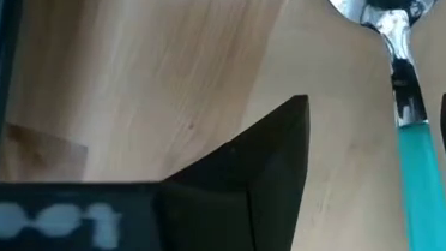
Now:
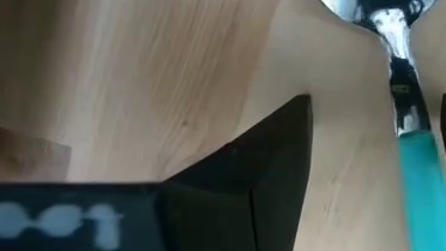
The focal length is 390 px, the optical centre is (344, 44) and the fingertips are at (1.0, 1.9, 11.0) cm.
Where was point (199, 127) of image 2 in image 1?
[204, 129]
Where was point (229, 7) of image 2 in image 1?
[234, 19]
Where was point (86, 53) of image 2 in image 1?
[105, 61]
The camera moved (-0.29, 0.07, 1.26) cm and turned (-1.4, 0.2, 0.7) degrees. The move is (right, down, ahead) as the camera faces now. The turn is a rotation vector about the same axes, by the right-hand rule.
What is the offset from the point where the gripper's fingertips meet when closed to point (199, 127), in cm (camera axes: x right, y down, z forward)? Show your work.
Same point in image 1: (204, 129)
Lens distortion: small
Without the rotation = (204, 129) rotated by (1.4, -0.2, -0.7) degrees = (204, 121)
Parallax in y = 121 - 127 = -6 px, too small to triangulate
Estimated depth ~ 11.7 cm
Right of the camera = (x - centre x) * depth / focal length = (199 - 344) * 11.7 / 390 = -4.3 cm
Down from the camera = (y - centre y) * depth / focal length = (127 - 44) * 11.7 / 390 = 2.5 cm
From the fingertips = (right, down, depth) - fingertips = (-4.3, 2.5, 11.7) - (1.0, 1.9, 11.0) = (-5.3, 0.6, 0.7) cm
Between the fingers? no
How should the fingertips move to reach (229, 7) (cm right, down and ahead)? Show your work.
Same point in image 1: (234, 19)
Lens distortion: small
Without the rotation = (234, 19) rotated by (1.4, -0.2, -0.7) degrees = (232, 11)
Parallax in y = 11 - 7 = 4 px, too small to triangulate
Estimated depth ~ 10.8 cm
Right of the camera = (x - centre x) * depth / focal length = (229 - 344) * 10.8 / 390 = -3.2 cm
Down from the camera = (y - centre y) * depth / focal length = (7 - 44) * 10.8 / 390 = -1.0 cm
From the fingertips = (right, down, depth) - fingertips = (-3.2, -1.0, 10.8) - (1.0, 1.9, 11.0) = (-4.2, -2.9, -0.2) cm
Between the fingers? no
